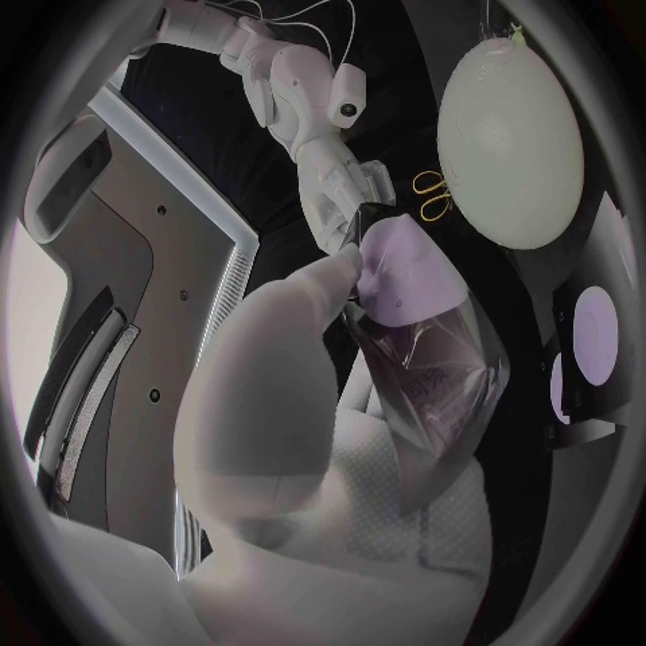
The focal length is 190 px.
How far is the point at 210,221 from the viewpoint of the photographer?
120.5 cm

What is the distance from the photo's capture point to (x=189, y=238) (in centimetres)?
108.1

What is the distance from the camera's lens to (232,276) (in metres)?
1.340

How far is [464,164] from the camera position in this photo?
0.105m

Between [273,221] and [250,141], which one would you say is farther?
[273,221]

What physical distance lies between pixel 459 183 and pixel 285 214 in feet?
4.731

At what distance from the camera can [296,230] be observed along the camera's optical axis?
1256 mm

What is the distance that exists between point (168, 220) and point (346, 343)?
1.401m

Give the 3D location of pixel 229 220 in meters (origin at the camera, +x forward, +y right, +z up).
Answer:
(1.317, -0.795, 0.698)

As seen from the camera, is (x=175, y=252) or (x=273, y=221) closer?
(x=175, y=252)

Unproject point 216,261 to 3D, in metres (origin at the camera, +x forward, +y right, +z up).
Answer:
(1.245, -0.843, 0.389)

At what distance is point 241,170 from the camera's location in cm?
110.6

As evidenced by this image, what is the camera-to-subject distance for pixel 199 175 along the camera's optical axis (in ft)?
3.482

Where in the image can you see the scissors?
[431, 202]

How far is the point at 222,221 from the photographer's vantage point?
1.273 metres

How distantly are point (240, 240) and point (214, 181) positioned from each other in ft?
1.563

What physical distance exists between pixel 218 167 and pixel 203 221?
14.25 inches
